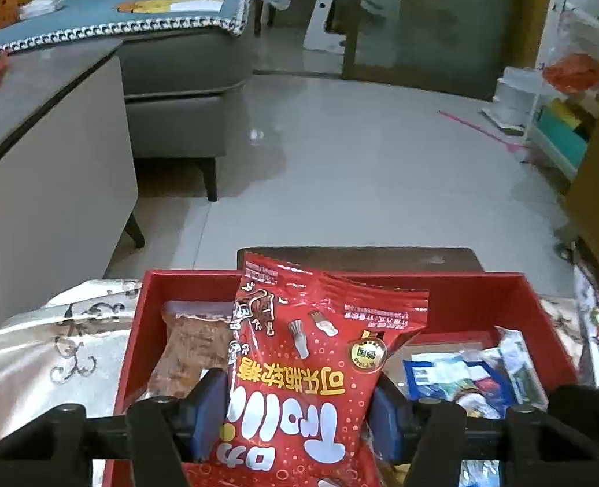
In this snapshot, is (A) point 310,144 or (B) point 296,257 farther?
(A) point 310,144

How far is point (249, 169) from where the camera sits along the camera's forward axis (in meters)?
1.064

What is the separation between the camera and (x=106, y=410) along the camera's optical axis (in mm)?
261

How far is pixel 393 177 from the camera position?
1.093 meters

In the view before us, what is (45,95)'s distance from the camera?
1.279ft

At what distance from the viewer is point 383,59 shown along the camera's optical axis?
1.714 meters

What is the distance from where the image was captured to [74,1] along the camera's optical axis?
90.8cm

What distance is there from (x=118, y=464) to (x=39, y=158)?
347mm

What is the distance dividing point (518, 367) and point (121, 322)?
0.290 metres

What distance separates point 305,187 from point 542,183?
0.754 meters

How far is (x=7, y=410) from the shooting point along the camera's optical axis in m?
0.238

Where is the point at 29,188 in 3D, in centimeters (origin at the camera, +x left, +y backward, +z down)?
(27.3, -37.3, -6.1)

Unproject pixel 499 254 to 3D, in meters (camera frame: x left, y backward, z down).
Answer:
(-0.442, -0.881, 0.019)

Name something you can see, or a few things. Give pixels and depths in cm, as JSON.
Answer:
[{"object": "crinkly red candy bag", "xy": [312, 386], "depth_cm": 13.3}, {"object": "red box", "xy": [531, 322], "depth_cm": 28.5}]

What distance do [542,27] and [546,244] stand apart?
3.220 ft

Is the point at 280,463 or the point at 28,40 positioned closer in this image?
the point at 280,463

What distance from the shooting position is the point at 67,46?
0.554m

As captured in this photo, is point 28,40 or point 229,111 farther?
point 229,111
